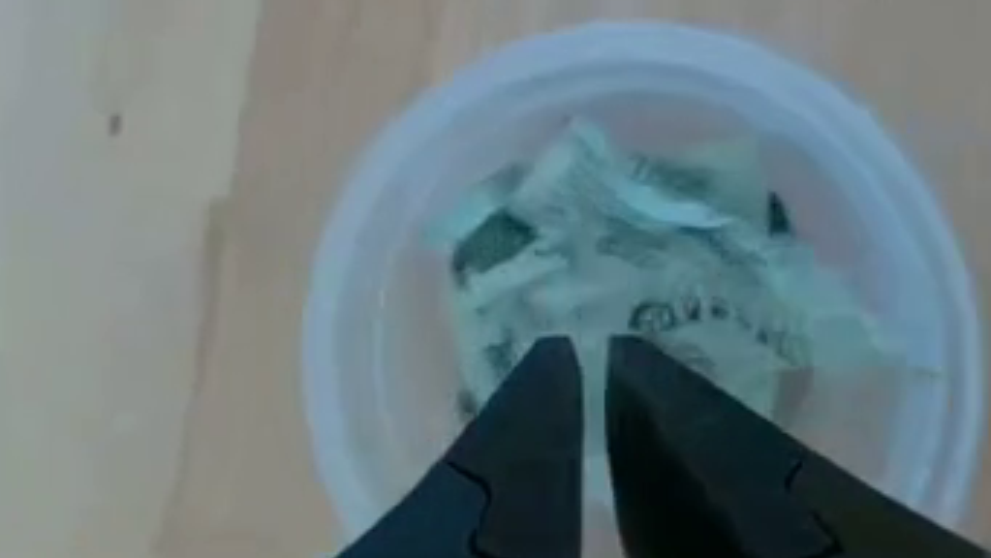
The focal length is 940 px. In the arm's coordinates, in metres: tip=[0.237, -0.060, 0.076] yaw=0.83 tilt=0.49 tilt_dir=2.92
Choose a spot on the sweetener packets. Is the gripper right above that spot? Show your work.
Sweetener packets: pixel (640, 274)
Going straight down, the gripper lands at: (657, 323)
Offset right in the image ≈ 0.000 m
Offset up in the image ≈ 0.011 m
Image right, in the arm's axes = (cos(yaw), sin(yaw)) = (cos(0.83), sin(0.83)) = (0.675, 0.738)
Image up, in the arm's axes = (-sin(yaw), cos(yaw)) = (-0.738, 0.675)
Move = offset right × image right + offset up × image up = 0.000 × (0.675, 0.738) + 0.011 × (-0.738, 0.675) = (-0.008, 0.007) m
Goal = tip + move = (0.237, -0.060) + (-0.008, 0.007) = (0.229, -0.053) m
Length of the move = √((-0.008)² + 0.007²) = 0.011 m
Lined up (within 0.02 m)? 0.011 < 0.02, so yes
